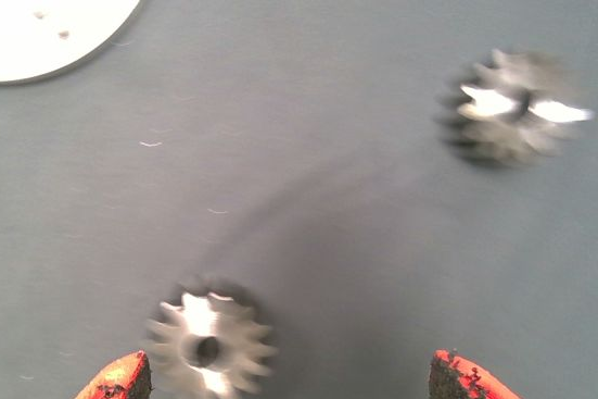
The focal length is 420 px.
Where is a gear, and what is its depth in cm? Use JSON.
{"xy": [208, 352], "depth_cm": 20.5}
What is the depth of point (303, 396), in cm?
21.1
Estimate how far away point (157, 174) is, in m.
0.185
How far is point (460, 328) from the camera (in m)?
0.203
